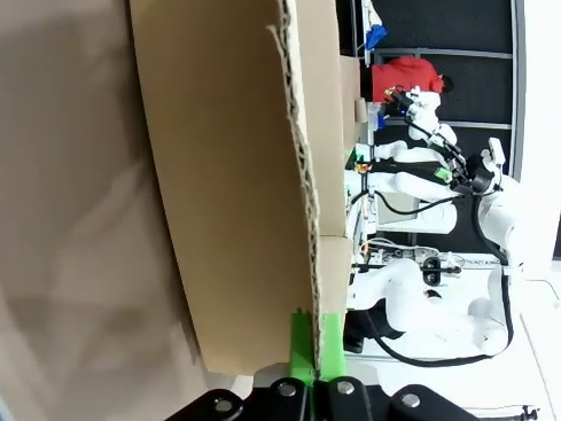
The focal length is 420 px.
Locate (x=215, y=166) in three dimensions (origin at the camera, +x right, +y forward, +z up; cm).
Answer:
(-3.4, 21.6, 2.3)

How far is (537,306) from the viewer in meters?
4.055

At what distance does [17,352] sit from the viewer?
149 mm

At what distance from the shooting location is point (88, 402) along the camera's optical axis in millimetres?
191

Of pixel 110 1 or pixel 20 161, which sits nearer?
pixel 20 161

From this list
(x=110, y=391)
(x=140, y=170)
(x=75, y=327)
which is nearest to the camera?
(x=75, y=327)

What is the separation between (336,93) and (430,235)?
16.862 ft

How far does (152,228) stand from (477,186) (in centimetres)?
90.9

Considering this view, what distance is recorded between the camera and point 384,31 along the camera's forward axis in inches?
174.87

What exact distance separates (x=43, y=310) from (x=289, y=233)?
0.128 meters

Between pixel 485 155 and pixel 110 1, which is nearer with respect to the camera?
pixel 110 1

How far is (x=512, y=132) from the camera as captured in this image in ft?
14.592

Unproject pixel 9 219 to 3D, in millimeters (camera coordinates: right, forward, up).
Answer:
(-114, 150, -3)

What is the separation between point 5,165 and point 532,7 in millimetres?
5097

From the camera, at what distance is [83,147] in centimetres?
19.5

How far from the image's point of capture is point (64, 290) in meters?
0.183

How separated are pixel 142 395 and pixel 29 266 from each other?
0.126m

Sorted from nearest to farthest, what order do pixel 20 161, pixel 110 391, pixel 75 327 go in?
pixel 20 161, pixel 75 327, pixel 110 391

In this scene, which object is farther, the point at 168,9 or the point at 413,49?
the point at 413,49

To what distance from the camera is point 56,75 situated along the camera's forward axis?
0.564 ft

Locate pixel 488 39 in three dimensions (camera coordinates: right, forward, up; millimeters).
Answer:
(2370, 4118, 2007)

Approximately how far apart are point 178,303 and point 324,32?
0.376m

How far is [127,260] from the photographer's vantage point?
9.25 inches
